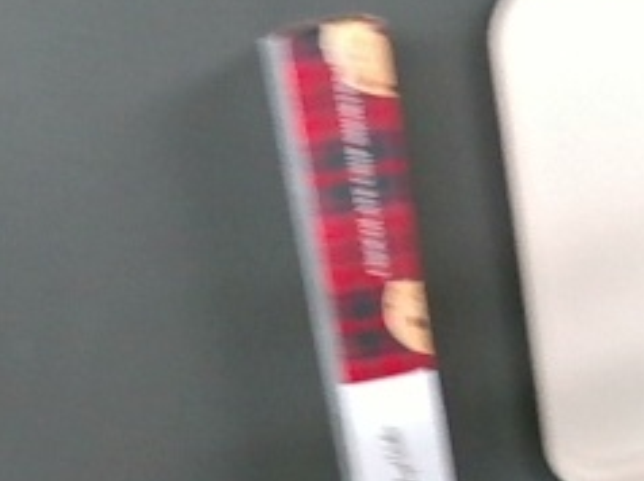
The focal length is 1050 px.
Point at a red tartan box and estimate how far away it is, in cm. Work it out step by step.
Location: (328, 68)
Edges: (312, 305), (424, 285)
Size in pixels = √((424 - 312)² + (305 - 285)²) = 114 px
Real size ≈ 4.7 cm
Depth = focal length × real size / size in pixels = 1050 × 4.7 / 114 = 43.3 cm
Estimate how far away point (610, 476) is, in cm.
54.4
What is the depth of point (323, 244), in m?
0.423
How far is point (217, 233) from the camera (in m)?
0.506
